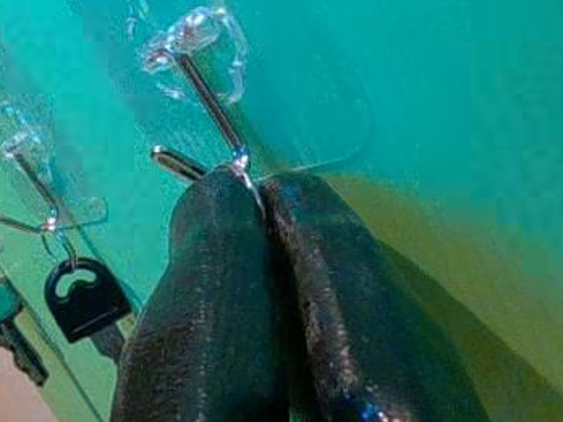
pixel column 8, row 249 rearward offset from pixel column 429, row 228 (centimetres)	15.0
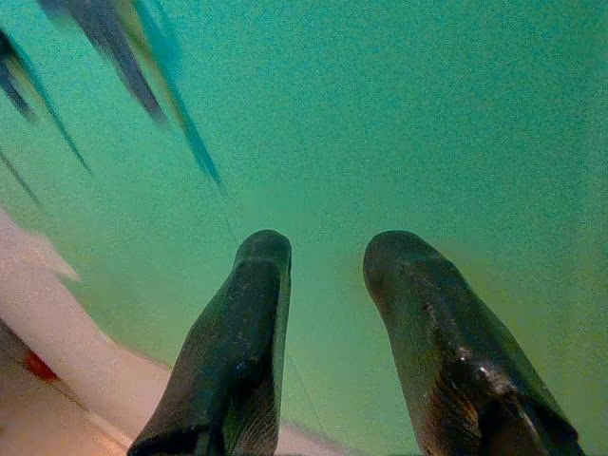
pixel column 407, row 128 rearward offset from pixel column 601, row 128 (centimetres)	2.7
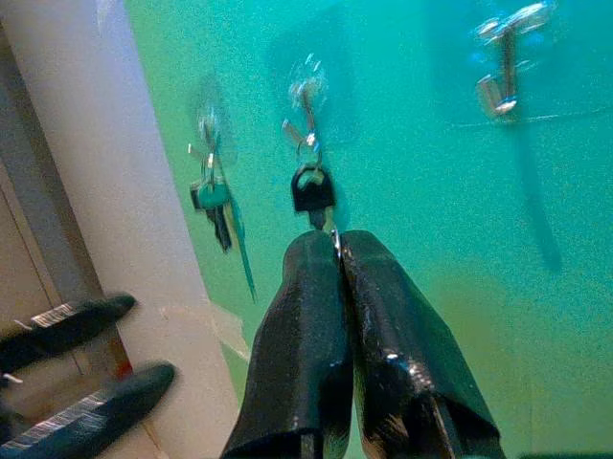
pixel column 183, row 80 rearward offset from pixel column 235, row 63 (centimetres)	5.1
